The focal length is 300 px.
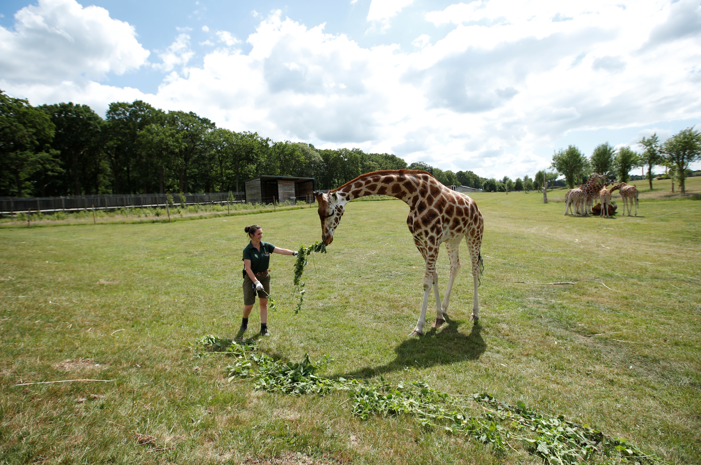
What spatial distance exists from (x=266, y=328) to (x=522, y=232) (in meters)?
17.3

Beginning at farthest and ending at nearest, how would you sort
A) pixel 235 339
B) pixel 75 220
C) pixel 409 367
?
pixel 75 220, pixel 235 339, pixel 409 367

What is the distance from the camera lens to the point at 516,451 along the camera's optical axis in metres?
3.08

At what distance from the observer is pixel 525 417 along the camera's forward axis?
3.61 m

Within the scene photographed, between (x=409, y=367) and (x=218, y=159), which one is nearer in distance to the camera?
(x=409, y=367)

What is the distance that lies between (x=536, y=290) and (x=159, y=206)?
40.7 metres

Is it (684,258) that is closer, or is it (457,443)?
(457,443)

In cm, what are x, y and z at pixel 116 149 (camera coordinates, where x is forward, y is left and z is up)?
(5459, 4252, 1514)

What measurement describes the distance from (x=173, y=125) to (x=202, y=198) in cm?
2635

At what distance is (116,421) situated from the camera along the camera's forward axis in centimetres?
317

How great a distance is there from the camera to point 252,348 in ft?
17.6

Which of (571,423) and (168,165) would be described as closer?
(571,423)

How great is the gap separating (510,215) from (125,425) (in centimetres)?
3135

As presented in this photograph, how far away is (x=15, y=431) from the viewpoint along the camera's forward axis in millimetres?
2861

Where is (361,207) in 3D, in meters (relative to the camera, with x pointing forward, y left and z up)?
(39.38, -1.42, 3.30)

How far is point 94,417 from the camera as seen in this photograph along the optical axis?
3182 millimetres

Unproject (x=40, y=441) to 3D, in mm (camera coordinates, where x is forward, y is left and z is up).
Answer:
(2791, 2875, -1938)

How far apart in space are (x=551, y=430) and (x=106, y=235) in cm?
2463

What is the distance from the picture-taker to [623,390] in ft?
13.7

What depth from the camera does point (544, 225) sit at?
2164 centimetres

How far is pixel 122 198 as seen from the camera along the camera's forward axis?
39406mm

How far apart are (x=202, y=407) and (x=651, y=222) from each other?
1073 inches

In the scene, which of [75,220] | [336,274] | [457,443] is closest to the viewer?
[457,443]
